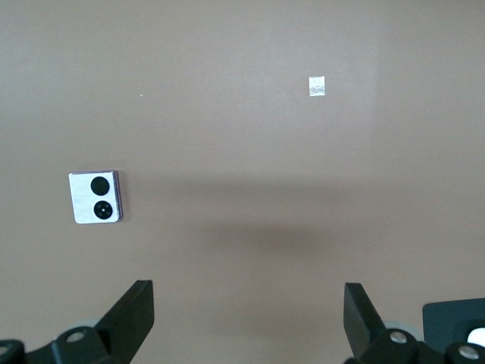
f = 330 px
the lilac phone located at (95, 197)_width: 79 millimetres
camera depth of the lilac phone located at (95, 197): 523 millimetres
